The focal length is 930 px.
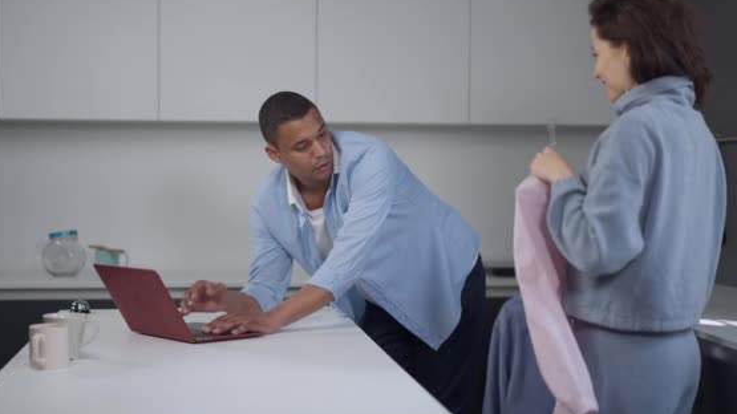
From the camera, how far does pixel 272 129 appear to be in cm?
239

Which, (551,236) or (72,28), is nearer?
(551,236)

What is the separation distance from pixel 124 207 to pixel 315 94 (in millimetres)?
1038

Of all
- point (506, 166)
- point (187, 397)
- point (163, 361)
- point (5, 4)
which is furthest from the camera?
point (506, 166)

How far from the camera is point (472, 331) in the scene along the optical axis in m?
2.71

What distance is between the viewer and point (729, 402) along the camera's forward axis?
2.43m

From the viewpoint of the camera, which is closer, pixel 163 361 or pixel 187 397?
pixel 187 397

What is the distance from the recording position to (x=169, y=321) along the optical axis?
214cm

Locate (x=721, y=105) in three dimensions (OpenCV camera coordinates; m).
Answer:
(1.33, -0.38, 3.53)

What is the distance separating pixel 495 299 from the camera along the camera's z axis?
3798 millimetres

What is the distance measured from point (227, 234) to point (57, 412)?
2784 millimetres

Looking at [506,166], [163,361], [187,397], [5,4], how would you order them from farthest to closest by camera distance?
[506,166] > [5,4] > [163,361] > [187,397]

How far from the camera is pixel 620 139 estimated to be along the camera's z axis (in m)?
1.69

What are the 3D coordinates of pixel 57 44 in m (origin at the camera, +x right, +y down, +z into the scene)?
(-1.26, -0.66, 3.77)

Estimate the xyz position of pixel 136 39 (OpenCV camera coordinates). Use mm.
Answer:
(-949, -686, 3805)

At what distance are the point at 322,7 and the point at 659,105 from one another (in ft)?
7.75

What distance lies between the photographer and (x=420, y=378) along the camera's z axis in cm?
260

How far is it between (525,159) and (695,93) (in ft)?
8.43

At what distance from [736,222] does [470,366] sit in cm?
137

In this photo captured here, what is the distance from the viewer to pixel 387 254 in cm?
257

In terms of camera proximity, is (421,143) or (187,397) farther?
(421,143)

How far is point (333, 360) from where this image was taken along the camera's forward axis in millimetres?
1911

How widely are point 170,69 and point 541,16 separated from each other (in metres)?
1.58
